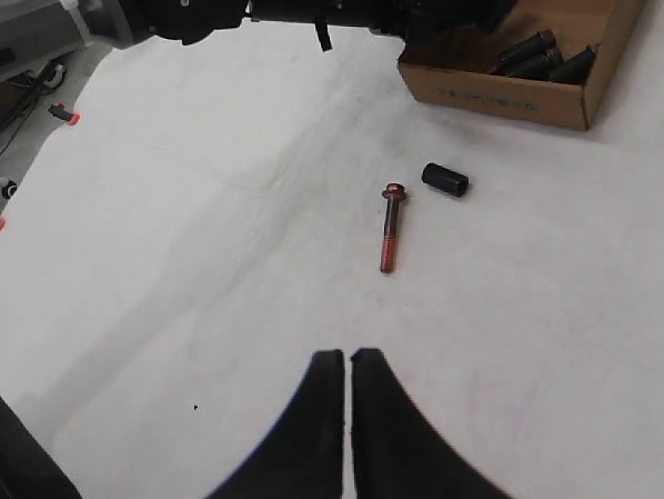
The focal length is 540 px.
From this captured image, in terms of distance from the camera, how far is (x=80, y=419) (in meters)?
0.526

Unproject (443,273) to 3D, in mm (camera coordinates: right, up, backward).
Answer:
(83, -18, -408)

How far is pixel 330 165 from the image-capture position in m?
0.502

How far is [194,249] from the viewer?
1.777 feet

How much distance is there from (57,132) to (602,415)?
0.717 meters

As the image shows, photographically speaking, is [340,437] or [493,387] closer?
[340,437]

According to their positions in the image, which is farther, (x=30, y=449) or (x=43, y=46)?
(x=30, y=449)

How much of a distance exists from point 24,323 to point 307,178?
0.363 metres

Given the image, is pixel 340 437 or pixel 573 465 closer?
pixel 340 437

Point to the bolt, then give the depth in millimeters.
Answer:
[390, 229], 434 millimeters

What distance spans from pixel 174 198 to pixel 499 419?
393 millimetres

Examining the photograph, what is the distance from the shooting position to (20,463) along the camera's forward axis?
21.36 inches

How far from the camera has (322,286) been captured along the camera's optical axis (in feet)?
1.486

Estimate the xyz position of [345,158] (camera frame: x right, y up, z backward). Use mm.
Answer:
(13, 83, -496)

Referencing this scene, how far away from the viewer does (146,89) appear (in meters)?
0.689

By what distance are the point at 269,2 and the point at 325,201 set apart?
183 mm

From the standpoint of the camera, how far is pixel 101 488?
48.4cm

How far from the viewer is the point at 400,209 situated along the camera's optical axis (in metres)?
0.445
